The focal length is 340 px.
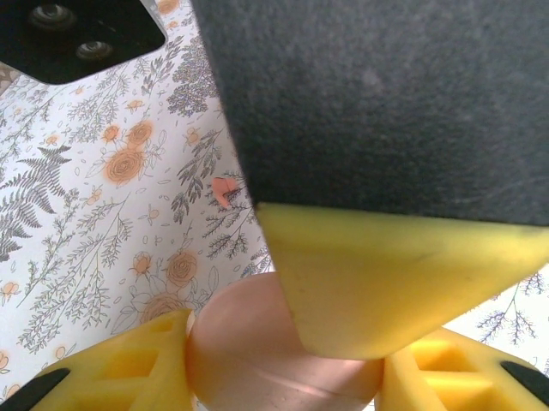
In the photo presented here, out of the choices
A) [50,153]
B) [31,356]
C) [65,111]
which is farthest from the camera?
[65,111]

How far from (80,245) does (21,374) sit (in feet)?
0.360

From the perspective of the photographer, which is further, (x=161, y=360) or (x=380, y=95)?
(x=161, y=360)

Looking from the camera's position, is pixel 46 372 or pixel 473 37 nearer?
pixel 473 37

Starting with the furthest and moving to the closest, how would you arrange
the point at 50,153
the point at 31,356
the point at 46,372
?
the point at 50,153, the point at 31,356, the point at 46,372

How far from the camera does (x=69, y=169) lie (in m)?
0.363

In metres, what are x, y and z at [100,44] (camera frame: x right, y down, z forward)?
(-0.052, -0.048, 0.098)

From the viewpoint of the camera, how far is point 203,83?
1.257 ft

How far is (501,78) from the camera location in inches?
1.35

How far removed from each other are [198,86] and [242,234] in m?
0.200

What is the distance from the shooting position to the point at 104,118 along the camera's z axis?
392 millimetres

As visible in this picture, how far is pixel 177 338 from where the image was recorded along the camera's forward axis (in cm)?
7.4

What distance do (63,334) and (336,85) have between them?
0.321 m

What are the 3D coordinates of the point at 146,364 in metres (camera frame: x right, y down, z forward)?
(-0.027, 0.033, 0.069)

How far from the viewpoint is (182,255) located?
0.283 meters

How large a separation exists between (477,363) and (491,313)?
18.9cm

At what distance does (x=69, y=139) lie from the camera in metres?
0.387

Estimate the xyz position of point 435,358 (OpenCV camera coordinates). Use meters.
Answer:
(0.033, 0.032, 0.069)

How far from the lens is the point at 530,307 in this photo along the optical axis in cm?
21.2

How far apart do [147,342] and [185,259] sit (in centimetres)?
21.5

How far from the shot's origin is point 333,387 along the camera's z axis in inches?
2.67

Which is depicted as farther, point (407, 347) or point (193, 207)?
point (193, 207)

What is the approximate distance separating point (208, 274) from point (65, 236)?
15.8 cm
